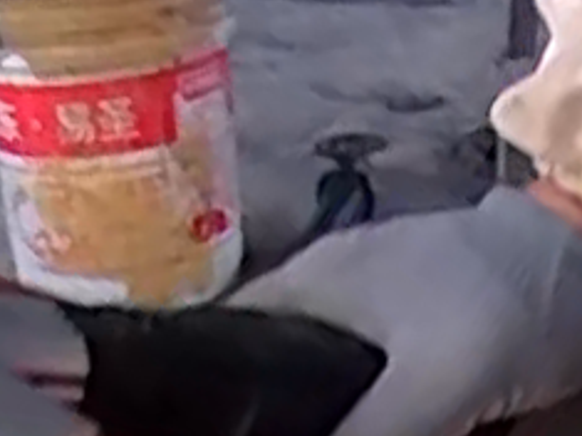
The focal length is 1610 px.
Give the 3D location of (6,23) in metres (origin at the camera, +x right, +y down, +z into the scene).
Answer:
(-0.294, -0.201, 1.671)

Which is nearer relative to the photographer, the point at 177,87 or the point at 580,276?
the point at 580,276

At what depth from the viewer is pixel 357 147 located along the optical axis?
1986mm

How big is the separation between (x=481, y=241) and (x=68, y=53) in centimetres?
122.4

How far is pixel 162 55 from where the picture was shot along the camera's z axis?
1.668 metres

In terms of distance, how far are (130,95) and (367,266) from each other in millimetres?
1239

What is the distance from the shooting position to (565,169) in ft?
1.541

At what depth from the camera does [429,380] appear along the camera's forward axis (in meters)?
0.451

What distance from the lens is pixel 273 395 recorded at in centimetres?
44.4

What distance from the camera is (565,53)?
47.4 centimetres

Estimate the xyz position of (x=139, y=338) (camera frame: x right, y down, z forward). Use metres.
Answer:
(-0.040, 0.032, 0.429)

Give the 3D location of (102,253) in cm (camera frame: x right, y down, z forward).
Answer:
(-20.3, 3.9, 173.7)

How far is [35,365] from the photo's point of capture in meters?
0.401

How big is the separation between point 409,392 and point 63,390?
3.96 inches

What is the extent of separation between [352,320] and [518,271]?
49 mm

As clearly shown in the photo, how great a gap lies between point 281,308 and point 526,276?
0.071m

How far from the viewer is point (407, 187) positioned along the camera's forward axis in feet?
7.166

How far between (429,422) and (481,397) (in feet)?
0.053

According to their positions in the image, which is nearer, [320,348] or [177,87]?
[320,348]
